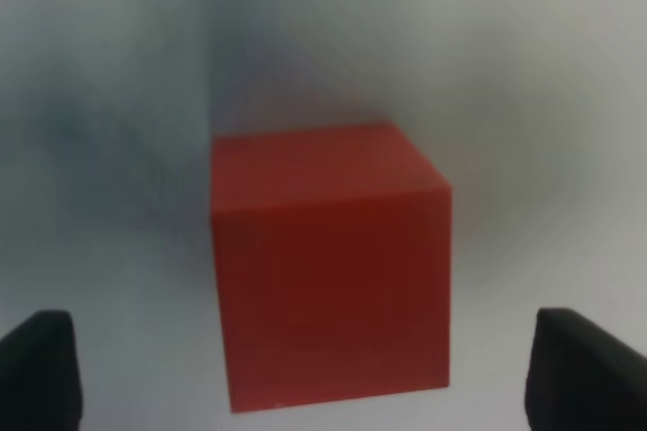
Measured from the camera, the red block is 12 cm away.
